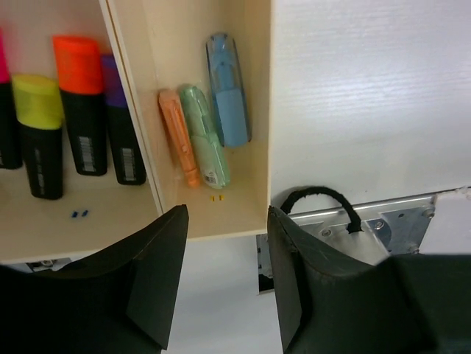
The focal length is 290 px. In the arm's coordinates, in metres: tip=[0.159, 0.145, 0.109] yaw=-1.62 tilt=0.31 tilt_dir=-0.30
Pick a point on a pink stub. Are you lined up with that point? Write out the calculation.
Pink stub: at (5, 80)
Spot straight below the gripper: (219, 135)
Error right in the image ~ -0.140 m
Error up in the image ~ 0.049 m
Image right, in the arm's axes = (cos(yaw), sin(yaw)) = (cos(-1.62), sin(-1.62)) = (-0.049, -0.999)
Image up, in the arm's axes = (-sin(yaw), cos(yaw)) = (0.999, -0.049)
Move = error right * image right + error up * image up = -0.140 * (-0.049, -0.999) + 0.049 * (0.999, -0.049) = (0.056, 0.137) m
Goal = tip + move = (0.159, 0.145) + (0.056, 0.137) = (0.215, 0.282) m
Distance to move = sqrt(0.056**2 + 0.137**2) = 0.148 m
Lined up (within 0.02 m)? 0.148 >= 0.02, so no
